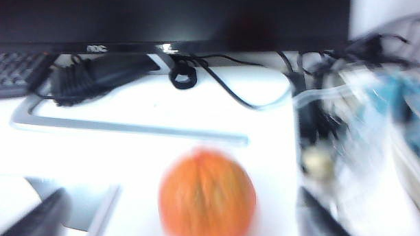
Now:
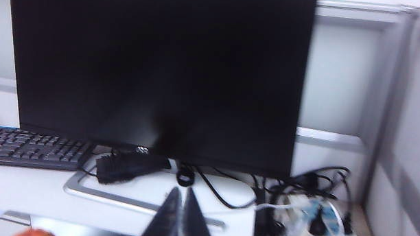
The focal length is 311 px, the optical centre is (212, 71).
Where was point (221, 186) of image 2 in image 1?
[236, 79]
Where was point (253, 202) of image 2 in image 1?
[288, 93]
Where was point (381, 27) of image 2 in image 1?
out of view
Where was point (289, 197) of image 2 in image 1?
[342, 74]
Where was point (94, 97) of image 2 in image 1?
out of view
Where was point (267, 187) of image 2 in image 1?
[307, 67]
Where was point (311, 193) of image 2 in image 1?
[374, 62]
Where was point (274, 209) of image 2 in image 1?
[322, 96]
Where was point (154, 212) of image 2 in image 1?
[140, 135]
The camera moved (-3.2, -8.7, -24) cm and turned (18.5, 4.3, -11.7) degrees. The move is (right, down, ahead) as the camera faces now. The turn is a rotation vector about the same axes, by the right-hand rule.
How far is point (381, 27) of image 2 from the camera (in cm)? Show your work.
Same point in image 1: out of view, so can't triangulate
Depth by eye ≈ 63.2 cm
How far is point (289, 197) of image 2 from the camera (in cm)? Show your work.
Same point in image 1: (342, 74)
Lens distortion: small
Corrected for the turn = (342, 74) rotated by (-18.5, -4.3, 11.7) degrees = (309, 202)
Parallax in x = 309 - 289 = 20 px
Pixels from centre = 309 - 212 = 97 px
Depth = (focal length × move right - pixels from centre × move ahead) / parallax = (311 × (-3.2) - 97 × (-24)) / 20 = (-995.2 - (-2328)) / 20 = 1332.8 / 20 = 66.6 cm
